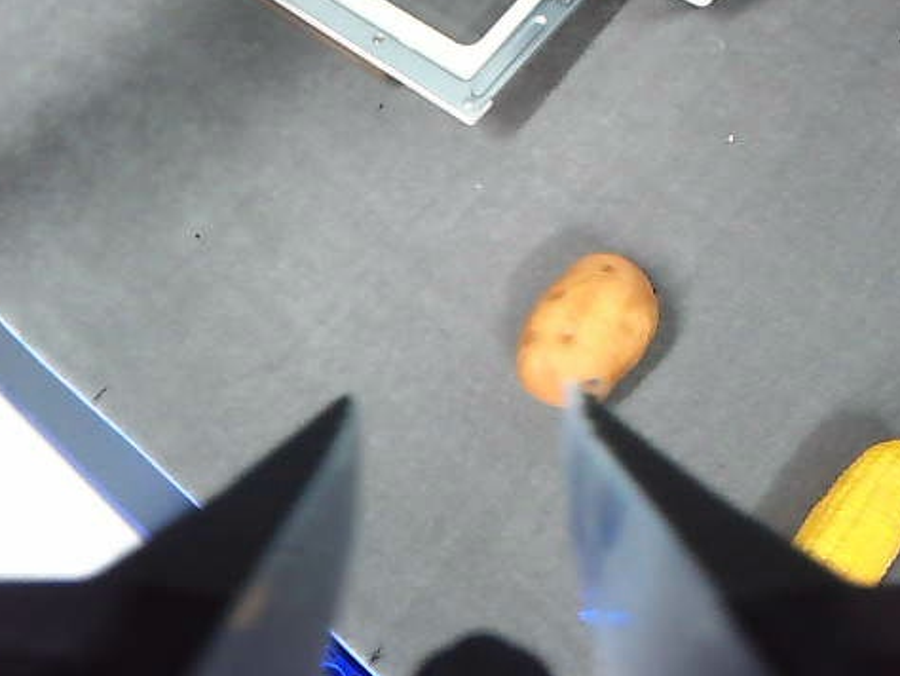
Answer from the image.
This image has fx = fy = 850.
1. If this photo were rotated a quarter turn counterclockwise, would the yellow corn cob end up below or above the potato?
above
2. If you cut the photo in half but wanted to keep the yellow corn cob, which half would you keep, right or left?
right
